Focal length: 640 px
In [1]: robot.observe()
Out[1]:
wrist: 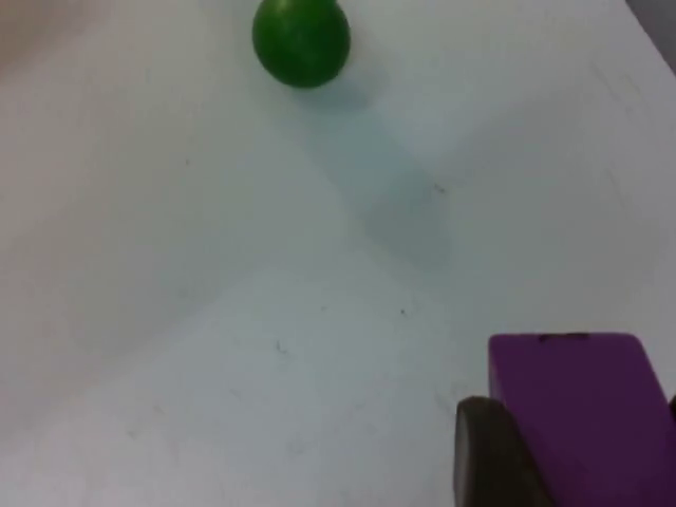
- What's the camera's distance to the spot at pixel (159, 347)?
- The depth is 296 mm.
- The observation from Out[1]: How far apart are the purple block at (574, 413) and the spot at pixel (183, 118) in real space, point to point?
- 244 mm
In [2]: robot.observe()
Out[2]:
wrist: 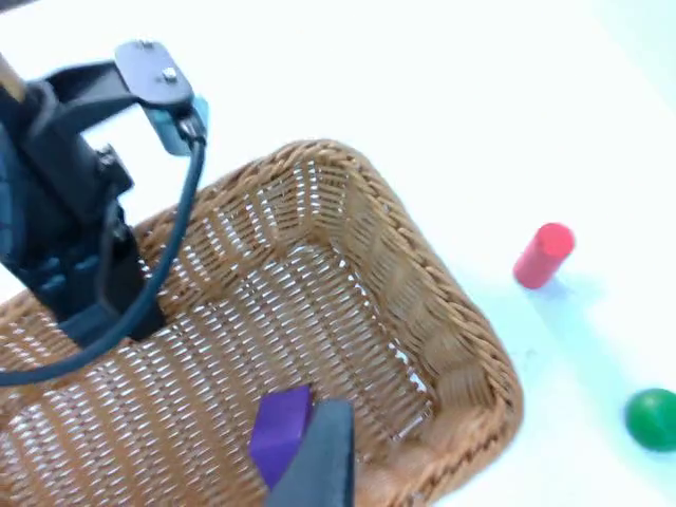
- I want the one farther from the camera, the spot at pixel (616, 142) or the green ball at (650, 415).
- The spot at pixel (616, 142) is more distant.
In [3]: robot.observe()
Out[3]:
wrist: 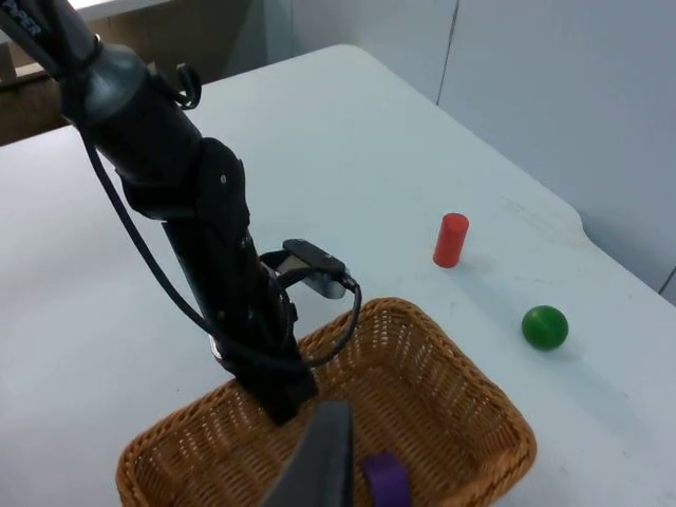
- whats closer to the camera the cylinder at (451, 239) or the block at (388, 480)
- Should be the block.
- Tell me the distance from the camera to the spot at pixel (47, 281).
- The spot at pixel (47, 281) sits about 685 mm away.
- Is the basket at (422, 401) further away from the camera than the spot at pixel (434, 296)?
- No.
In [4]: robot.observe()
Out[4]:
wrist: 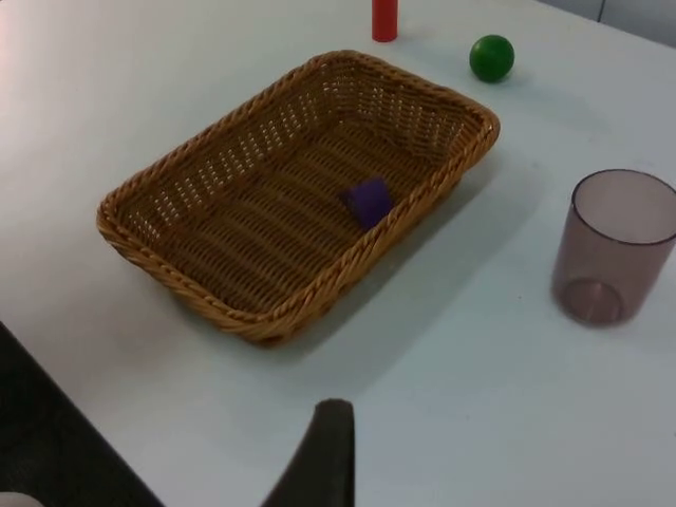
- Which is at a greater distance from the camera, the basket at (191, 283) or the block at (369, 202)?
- Looks like the block.
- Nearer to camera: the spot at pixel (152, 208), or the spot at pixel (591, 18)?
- Looks like the spot at pixel (152, 208).
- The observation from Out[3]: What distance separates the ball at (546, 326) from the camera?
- The ball at (546, 326) sits about 645 mm away.
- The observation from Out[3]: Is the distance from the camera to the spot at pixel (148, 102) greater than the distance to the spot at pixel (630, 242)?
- No.
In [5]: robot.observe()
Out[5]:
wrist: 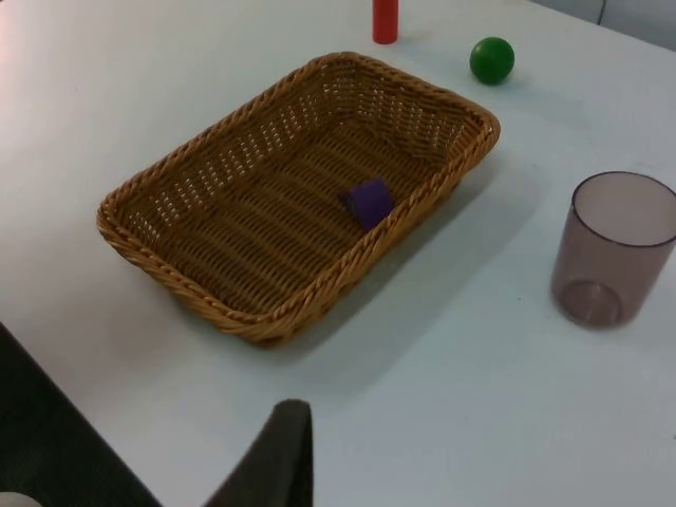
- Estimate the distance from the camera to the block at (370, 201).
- I'd say 518 mm.
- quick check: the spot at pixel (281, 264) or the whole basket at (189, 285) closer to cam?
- The whole basket at (189, 285) is nearer.
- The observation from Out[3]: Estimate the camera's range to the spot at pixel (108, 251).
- Maybe 720 mm.
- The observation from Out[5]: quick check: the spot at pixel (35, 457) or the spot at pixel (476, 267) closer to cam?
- It's the spot at pixel (476, 267).
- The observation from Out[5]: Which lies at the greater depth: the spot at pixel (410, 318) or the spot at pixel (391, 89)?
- I think the spot at pixel (391, 89).
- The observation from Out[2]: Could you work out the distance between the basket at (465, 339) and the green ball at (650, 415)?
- I get 177 mm.
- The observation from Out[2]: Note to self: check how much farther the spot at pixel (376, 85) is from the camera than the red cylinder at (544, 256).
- 131 mm.
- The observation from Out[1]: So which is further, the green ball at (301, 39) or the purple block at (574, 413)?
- I think the green ball.
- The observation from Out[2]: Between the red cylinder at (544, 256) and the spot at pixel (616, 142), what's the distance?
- That's roughly 179 mm.
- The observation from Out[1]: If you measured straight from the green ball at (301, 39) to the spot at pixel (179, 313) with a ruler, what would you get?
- Close to 134 mm.
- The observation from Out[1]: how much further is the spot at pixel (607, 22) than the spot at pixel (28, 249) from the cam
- 49 mm.
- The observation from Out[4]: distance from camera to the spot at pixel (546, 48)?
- Depth: 711 mm.
